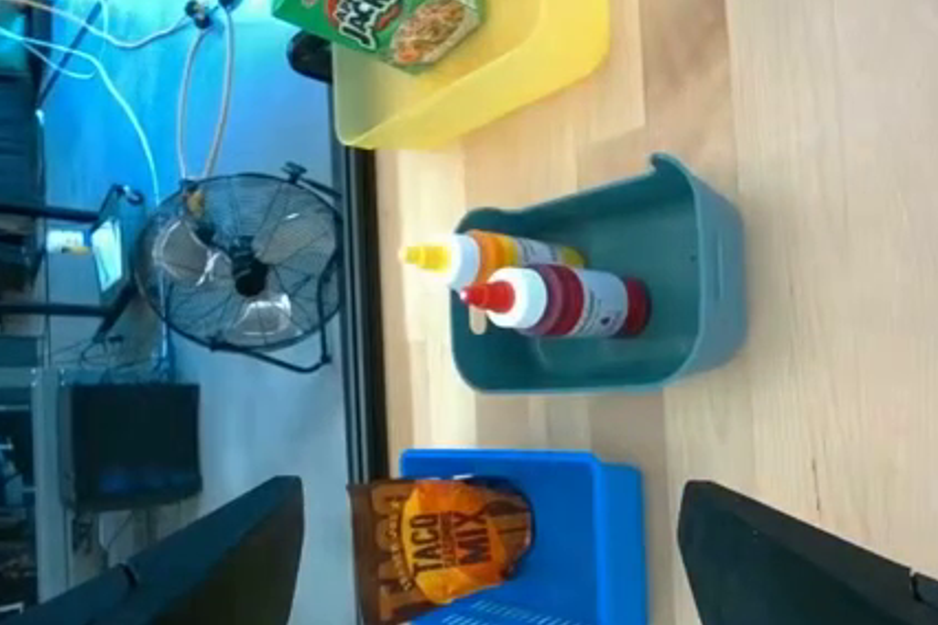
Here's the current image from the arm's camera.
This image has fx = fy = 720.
1. Determine the physical width of the brown packet.
6.8 centimetres.
